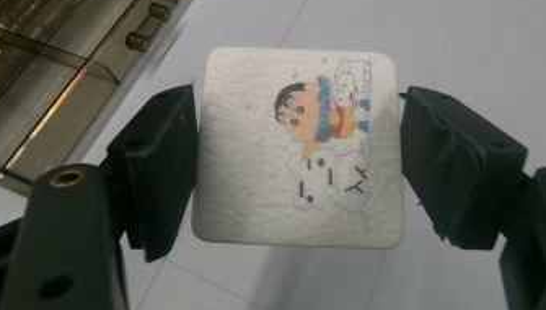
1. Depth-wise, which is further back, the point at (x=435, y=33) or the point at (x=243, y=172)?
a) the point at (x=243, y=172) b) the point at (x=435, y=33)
b
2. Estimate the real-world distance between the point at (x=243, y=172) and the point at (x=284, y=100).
2.3 centimeters
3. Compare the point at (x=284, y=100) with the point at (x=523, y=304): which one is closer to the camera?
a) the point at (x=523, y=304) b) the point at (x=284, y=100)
a
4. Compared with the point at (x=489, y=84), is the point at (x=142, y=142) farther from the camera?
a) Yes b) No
b
